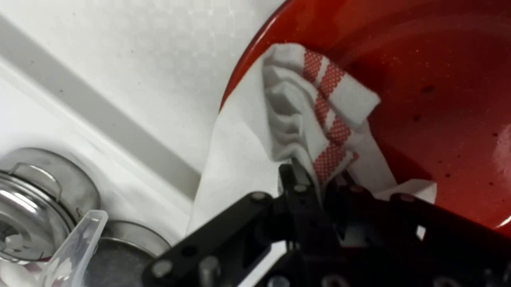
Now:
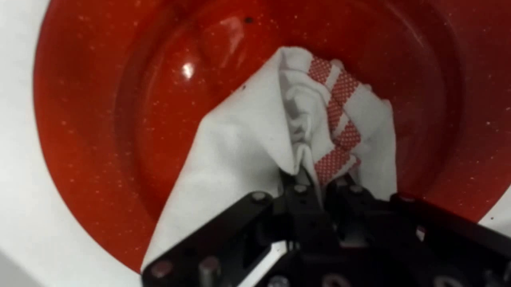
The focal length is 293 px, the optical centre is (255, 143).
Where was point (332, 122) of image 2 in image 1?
moved
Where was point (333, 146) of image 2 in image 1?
moved
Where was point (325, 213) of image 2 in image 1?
on the gripper
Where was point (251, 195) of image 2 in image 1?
on the gripper
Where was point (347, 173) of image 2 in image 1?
moved
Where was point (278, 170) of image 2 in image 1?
moved
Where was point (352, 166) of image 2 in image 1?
moved
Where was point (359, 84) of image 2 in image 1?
moved
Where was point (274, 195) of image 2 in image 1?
moved
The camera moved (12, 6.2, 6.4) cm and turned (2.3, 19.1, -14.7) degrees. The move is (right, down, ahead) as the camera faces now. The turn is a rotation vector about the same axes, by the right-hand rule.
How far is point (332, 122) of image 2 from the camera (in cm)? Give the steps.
Match in image 1: it moved, so can't triangulate
Depth by eye ~ 14.8 cm
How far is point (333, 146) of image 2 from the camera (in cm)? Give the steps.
Match in image 1: it moved, so can't triangulate
Depth by eye ~ 14.4 cm
